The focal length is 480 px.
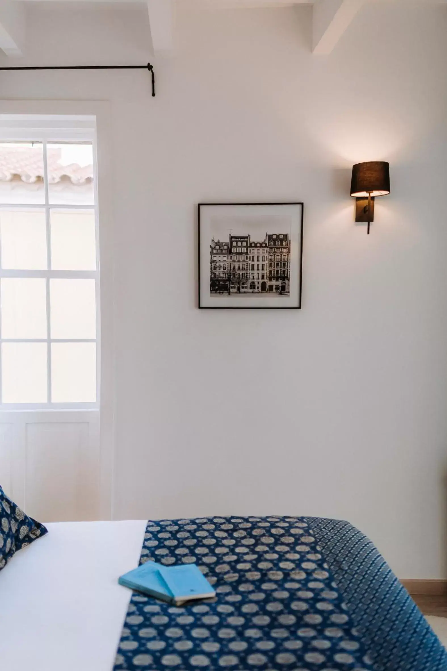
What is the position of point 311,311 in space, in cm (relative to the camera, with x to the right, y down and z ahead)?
(45, -12, 246)

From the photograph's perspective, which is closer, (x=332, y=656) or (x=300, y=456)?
(x=332, y=656)

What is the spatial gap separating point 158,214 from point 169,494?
4.73 ft

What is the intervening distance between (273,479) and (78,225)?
1.71 m

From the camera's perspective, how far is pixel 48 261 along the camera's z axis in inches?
101

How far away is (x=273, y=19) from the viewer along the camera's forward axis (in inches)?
92.4

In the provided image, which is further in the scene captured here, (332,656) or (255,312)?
(255,312)

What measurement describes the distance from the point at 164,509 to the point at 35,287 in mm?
1377

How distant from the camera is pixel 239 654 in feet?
3.39

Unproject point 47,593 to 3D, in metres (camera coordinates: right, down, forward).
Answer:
(-0.47, 0.69, 1.28)

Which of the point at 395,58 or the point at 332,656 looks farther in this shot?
the point at 395,58

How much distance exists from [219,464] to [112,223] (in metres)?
1.35

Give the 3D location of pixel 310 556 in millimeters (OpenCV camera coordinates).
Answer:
(267, 674, 1452)

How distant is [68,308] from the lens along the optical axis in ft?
8.54

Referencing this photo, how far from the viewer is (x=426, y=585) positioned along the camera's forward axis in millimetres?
2482

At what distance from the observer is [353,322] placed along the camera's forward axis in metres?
2.46

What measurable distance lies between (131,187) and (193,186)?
31cm

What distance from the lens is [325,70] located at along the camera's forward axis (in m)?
2.38

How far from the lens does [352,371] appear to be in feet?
8.13

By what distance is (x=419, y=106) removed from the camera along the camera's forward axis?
241 cm

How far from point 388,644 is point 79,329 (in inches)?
80.7
